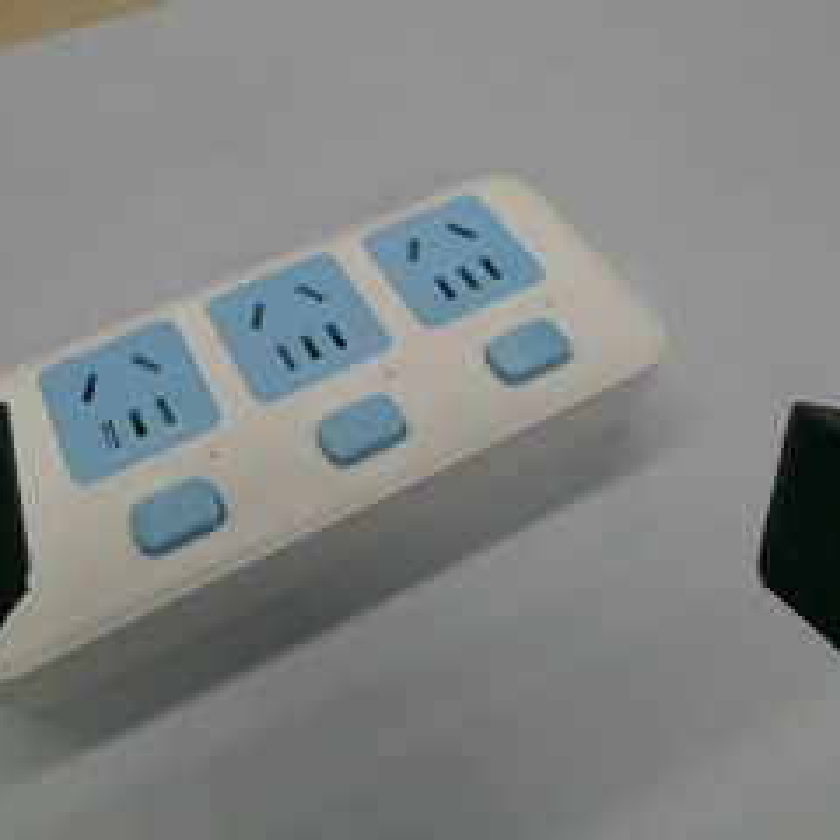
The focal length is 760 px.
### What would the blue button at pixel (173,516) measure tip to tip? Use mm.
Approx. 18 millimeters

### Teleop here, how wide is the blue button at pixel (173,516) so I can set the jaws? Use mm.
Approx. 12 millimeters

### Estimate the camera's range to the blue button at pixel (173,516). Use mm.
Approx. 151 millimeters

